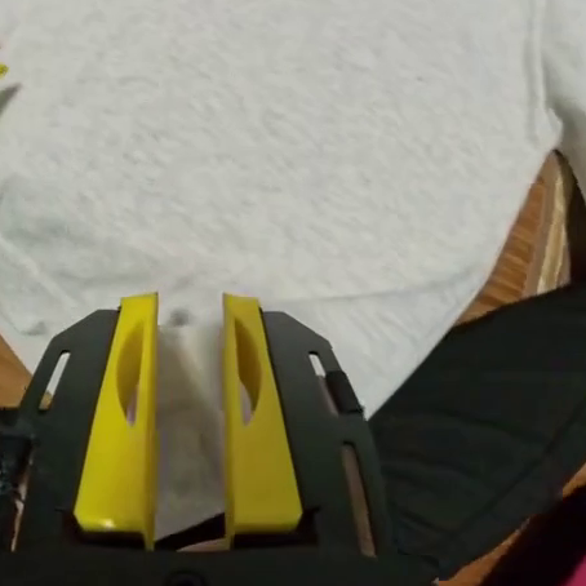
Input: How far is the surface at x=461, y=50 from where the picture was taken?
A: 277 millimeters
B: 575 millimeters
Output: A
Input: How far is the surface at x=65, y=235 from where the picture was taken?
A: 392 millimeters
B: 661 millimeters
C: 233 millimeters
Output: C
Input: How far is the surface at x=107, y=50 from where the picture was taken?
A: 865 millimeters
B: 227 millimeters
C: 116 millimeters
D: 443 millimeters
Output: B
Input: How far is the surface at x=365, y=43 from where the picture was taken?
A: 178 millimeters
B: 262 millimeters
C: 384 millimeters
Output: B
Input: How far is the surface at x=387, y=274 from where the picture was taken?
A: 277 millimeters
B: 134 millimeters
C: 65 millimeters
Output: A
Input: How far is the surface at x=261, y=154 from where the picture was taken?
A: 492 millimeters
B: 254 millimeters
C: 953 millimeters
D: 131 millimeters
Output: B
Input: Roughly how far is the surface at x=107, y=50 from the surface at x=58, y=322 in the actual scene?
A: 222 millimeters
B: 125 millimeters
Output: A
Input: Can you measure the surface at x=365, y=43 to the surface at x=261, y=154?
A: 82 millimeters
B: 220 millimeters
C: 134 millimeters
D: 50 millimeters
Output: C
